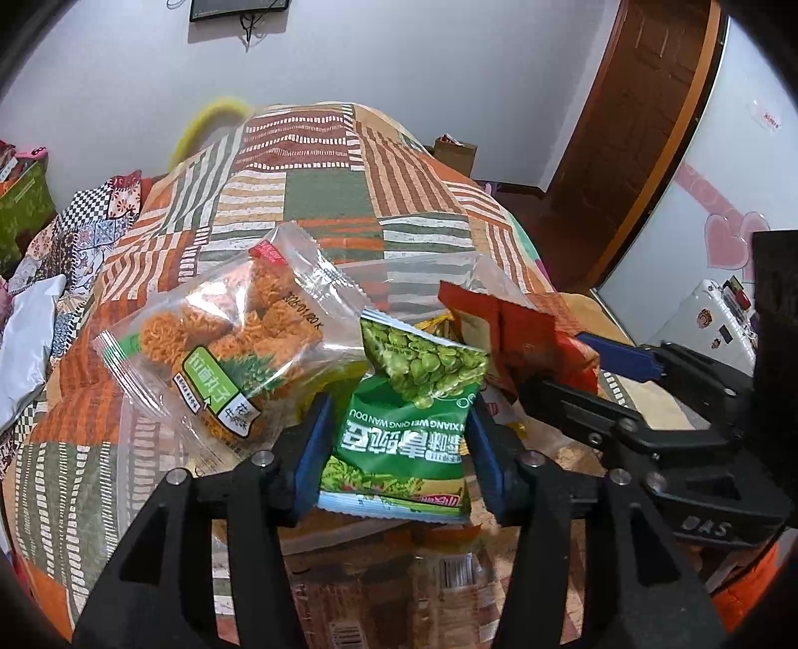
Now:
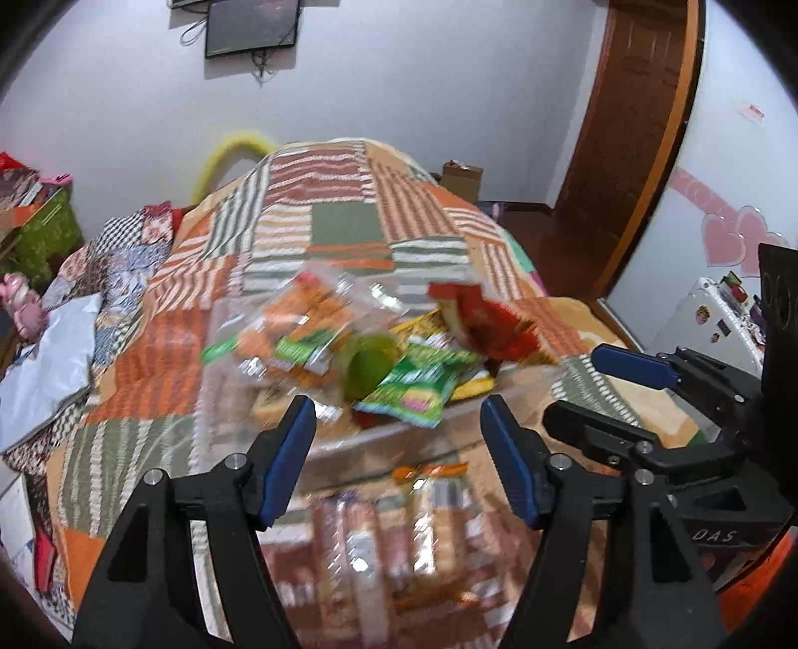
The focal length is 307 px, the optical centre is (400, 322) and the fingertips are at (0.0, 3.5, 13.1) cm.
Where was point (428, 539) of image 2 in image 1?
[435, 626]
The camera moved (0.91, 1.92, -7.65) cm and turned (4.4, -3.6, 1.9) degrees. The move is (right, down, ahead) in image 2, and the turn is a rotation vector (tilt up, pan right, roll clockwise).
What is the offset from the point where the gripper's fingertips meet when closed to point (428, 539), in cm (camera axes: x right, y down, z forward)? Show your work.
Same point in image 1: (435, 626)
Lens distortion: too large to triangulate
Depth ≈ 15.9 cm
Right of the camera ≈ 1.8 cm
Down from the camera ≈ 13.8 cm
Offset = (right, down, depth) - fingertips = (1.8, 13.8, 15.9) - (0.0, 3.5, 13.1) = (1.8, 10.3, 2.8) cm
Would the fingertips close on that exact spot? no
